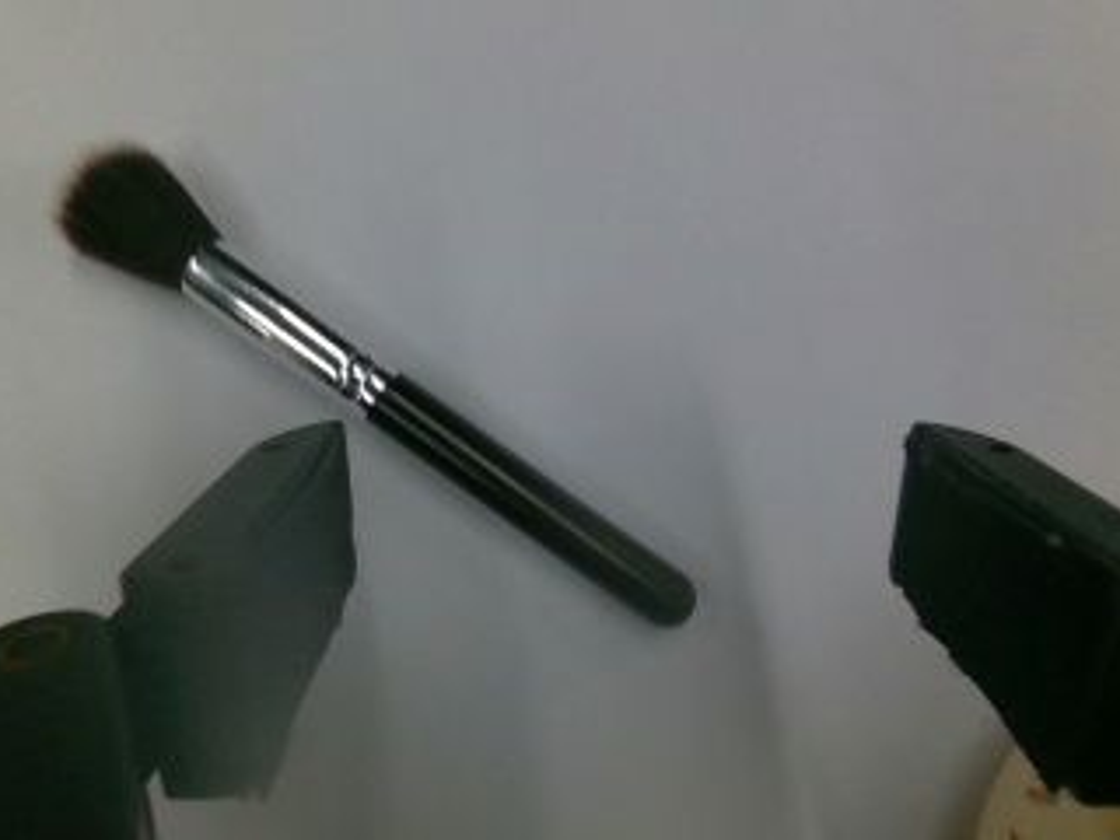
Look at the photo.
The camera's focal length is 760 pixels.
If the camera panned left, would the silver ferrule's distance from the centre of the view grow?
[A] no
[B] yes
A
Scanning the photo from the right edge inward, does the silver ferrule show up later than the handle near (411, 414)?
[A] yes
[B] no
A
